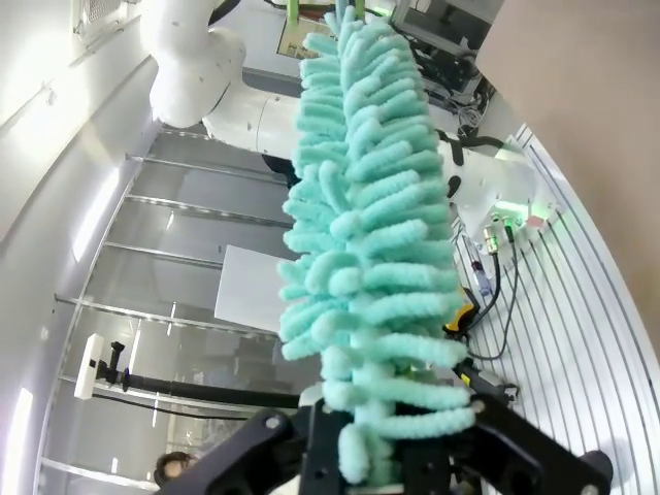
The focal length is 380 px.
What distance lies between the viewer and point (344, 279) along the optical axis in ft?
0.37

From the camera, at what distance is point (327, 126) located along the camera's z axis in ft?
0.46

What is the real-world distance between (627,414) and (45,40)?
2763 mm

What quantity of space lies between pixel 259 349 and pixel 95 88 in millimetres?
2345

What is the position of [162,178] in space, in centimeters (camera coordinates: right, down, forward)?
(-144.1, -71.6, 311.1)

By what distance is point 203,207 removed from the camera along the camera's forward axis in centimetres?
305.7

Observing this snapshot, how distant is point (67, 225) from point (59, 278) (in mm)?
380

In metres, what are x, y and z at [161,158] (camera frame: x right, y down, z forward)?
(-1.535, -0.953, 3.256)

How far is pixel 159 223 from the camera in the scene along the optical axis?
2.83m

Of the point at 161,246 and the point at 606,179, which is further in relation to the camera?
the point at 161,246

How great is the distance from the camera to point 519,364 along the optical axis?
550mm

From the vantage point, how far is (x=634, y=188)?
12.18 inches

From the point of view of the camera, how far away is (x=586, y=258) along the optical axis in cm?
45.1

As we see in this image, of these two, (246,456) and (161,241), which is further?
(161,241)

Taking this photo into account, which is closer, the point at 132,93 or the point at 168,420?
the point at 168,420

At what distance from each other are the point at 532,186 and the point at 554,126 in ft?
0.44

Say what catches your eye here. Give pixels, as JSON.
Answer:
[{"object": "tufts", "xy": [360, 206]}]

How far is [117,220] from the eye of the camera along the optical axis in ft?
8.89
